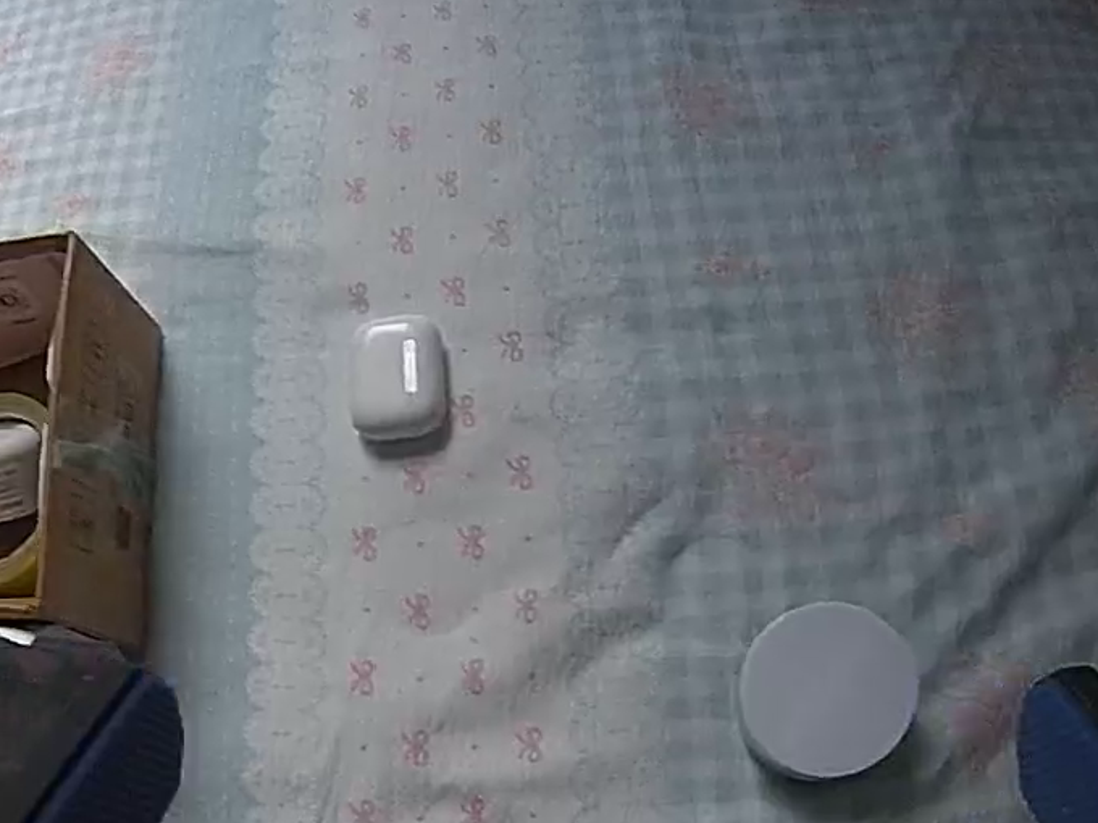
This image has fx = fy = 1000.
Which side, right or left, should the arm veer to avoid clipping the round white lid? left
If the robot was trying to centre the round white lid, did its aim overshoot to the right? no
